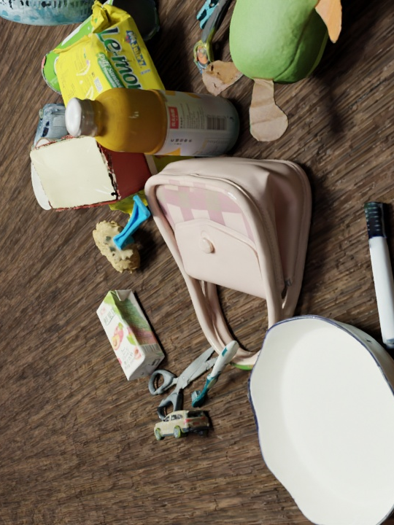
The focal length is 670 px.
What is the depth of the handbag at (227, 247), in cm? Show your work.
Edge pixels: (238, 157), (238, 368)
Physical span parallel to the image plane ≈ 22.9 cm
Span in the image = 368 - 157 = 211 px
Distance from the camera = focal length · physical span / span in the image = 670 · 22.9 / 211 = 72.7 cm
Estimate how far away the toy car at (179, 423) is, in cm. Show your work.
Edge pixels: (153, 428), (210, 419)
Physical span parallel to the image plane ≈ 7.4 cm
Span in the image = √((210 - 153)² + (428 - 419)²) = 58 px
Distance from the camera = focal length · physical span / span in the image = 670 · 7.4 / 58 = 85.5 cm
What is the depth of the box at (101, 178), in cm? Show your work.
Edge pixels: (32, 178), (155, 164)
Physical span parallel to the image plane ≈ 14.6 cm
Span in the image = √((155 - 32)² + (178 - 164)²) = 124 px
Distance from the camera = focal length · physical span / span in the image = 670 · 14.6 / 124 = 78.9 cm
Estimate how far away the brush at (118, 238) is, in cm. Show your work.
Edge pixels: (100, 253), (150, 212)
Physical span parallel to the image plane ≈ 8.2 cm
Span in the image = √((150 - 100)² + (253 - 212)²) = 65 px
Distance from the camera = focal length · physical span / span in the image = 670 · 8.2 / 65 = 84.5 cm
